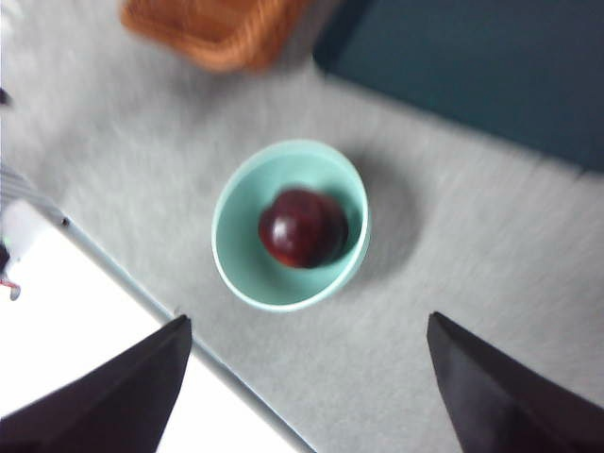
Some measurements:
Right now, the basket at (202, 32) is 42.2 cm from the gripper tips.
The along-axis distance from the fingertips to the teal bowl at (274, 287) works out to 17.2 cm.
The teal bowl at (274, 287) is positioned to the gripper's left.
